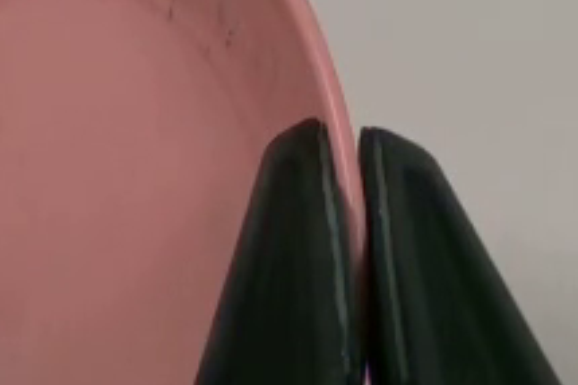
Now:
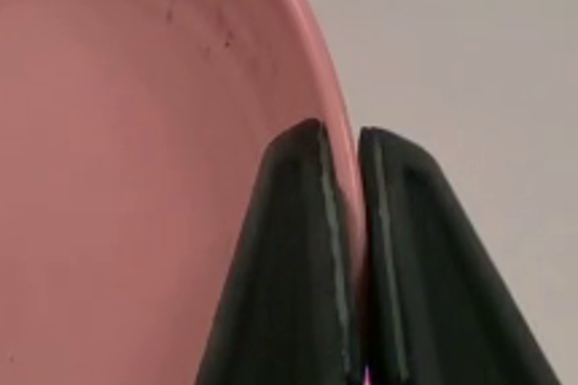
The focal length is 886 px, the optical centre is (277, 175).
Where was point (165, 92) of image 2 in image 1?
moved
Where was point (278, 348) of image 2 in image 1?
on the gripper
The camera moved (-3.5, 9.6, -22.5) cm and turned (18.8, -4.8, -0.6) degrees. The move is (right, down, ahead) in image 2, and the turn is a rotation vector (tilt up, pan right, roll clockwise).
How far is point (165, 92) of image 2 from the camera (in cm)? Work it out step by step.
Match in image 1: it moved, so can't triangulate
Depth by eye ≈ 16.1 cm
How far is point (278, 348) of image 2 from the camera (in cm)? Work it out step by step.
Match in image 1: it moves with the camera, so can't triangulate
Depth by eye ≈ 9.1 cm
